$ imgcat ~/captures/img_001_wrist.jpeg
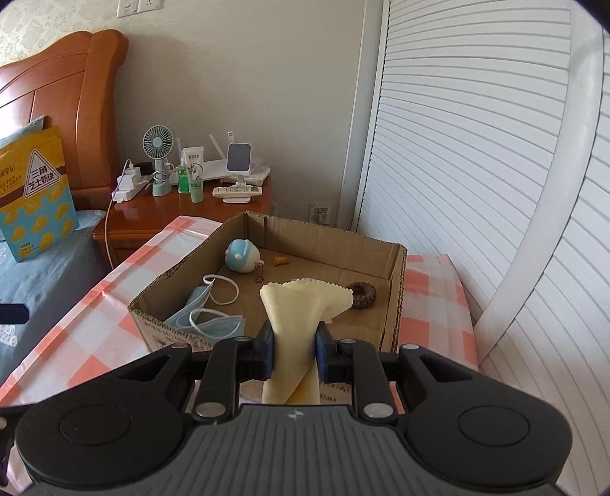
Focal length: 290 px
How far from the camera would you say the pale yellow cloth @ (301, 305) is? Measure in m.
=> 0.143
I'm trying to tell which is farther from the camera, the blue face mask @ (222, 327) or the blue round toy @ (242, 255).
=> blue round toy
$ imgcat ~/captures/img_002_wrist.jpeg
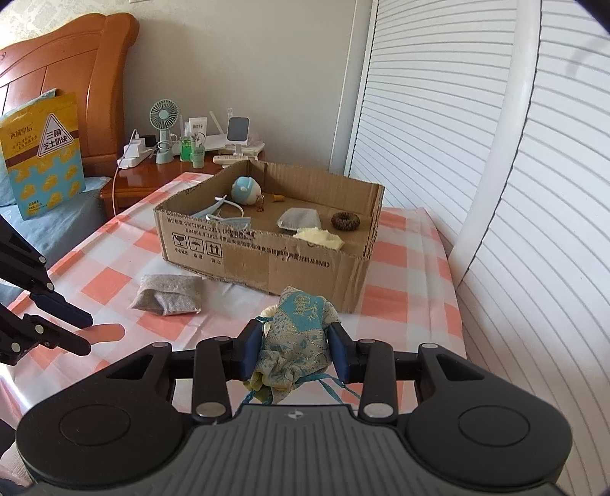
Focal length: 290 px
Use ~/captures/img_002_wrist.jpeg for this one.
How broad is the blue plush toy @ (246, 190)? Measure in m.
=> 0.049
